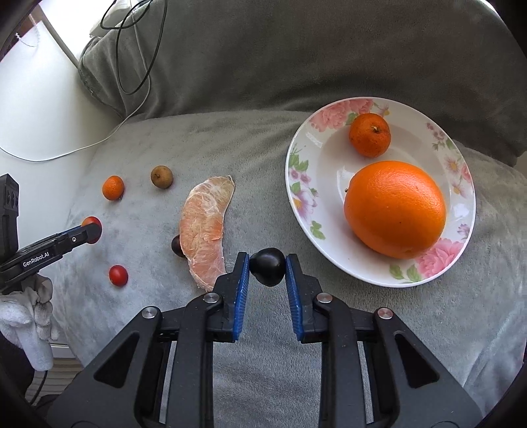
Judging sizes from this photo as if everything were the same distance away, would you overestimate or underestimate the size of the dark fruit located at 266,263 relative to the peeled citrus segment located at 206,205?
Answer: overestimate
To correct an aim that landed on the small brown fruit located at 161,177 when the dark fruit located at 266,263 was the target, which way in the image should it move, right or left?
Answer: right
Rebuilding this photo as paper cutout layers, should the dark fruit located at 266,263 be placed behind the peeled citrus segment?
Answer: no
